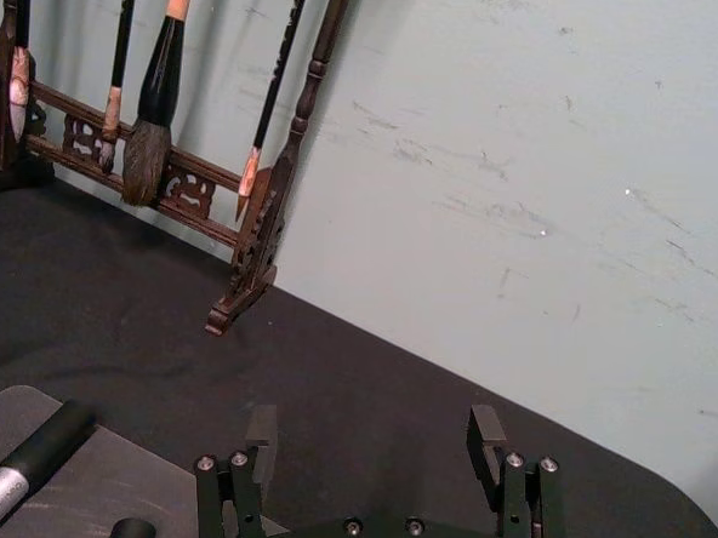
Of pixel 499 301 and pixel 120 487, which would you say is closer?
pixel 120 487

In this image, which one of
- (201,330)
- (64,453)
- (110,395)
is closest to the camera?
(64,453)

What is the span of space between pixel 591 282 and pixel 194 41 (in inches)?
14.78

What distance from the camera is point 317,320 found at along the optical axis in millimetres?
427

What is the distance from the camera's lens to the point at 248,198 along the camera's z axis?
0.36m

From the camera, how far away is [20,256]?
0.36 meters

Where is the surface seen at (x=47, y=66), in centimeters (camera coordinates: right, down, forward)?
(-29.5, -19.3, 44.3)

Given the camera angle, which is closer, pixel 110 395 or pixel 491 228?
pixel 110 395

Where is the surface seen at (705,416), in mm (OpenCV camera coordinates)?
(279, 119, 386)

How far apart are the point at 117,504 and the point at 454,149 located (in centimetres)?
31.2

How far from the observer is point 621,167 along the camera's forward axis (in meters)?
0.34

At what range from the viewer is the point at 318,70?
0.32m

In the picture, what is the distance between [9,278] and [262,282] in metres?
0.19

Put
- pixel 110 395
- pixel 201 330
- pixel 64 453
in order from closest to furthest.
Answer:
pixel 64 453, pixel 110 395, pixel 201 330

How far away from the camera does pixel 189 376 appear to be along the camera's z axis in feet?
1.04

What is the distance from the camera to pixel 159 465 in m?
0.25

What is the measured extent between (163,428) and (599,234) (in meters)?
0.33

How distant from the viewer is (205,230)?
384mm

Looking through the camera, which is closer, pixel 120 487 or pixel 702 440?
pixel 120 487

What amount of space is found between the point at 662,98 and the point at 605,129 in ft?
0.12

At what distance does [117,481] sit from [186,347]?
11.5cm

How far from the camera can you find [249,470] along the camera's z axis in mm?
135

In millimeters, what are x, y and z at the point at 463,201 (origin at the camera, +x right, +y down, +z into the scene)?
(82, -53, 377)
